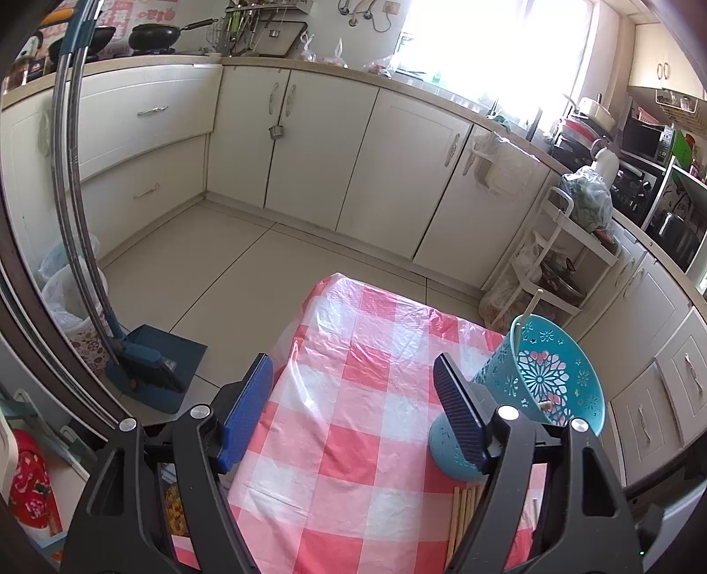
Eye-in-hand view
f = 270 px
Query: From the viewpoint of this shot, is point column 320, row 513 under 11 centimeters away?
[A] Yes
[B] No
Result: B
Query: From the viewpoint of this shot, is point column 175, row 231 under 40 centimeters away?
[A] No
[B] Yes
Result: A
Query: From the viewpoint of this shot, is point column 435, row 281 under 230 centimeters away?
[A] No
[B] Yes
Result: B
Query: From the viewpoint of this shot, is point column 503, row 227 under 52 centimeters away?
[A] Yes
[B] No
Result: B
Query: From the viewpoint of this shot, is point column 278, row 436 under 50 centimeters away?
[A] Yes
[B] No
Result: A
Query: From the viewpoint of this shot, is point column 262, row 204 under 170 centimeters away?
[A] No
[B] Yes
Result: B
